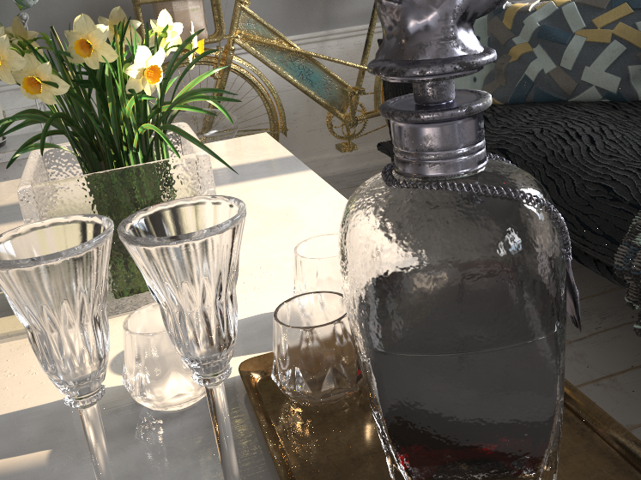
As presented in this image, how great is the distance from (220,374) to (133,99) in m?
0.44

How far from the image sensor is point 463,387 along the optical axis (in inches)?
18.3

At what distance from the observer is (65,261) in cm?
46

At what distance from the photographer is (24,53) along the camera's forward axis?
819 mm

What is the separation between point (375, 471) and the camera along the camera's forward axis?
584 millimetres

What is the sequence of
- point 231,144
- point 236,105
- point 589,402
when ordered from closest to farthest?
point 589,402 → point 231,144 → point 236,105

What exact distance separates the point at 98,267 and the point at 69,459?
252 mm

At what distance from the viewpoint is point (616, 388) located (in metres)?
1.51

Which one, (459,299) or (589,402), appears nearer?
(459,299)

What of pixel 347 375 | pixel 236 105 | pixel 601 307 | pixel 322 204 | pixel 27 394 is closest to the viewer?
pixel 347 375

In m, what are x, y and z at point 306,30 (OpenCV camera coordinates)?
(-0.06, -0.84, 2.98)

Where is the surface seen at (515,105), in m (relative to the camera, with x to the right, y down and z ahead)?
(0.55, -0.38, 2.10)

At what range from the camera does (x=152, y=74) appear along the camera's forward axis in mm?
829

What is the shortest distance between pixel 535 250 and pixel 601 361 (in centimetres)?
128

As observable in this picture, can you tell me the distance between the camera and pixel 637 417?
1417 mm

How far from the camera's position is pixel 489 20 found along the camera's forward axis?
2185mm

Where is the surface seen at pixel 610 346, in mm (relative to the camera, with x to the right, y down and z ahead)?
(627, 230, 1652)

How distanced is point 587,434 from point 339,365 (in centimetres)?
20

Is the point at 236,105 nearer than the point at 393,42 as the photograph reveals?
No

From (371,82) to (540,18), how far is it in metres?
1.14

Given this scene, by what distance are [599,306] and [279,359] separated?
53.6 inches

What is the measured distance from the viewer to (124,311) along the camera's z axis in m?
0.91
